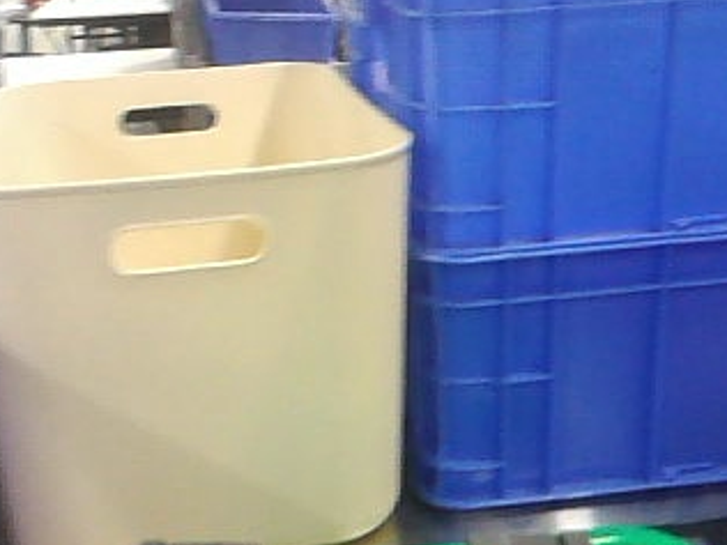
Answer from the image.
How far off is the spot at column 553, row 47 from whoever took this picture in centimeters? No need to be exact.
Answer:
Roughly 60 cm
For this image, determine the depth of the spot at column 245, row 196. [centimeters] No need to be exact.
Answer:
Roughly 55 cm
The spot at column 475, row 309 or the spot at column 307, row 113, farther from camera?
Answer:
The spot at column 307, row 113
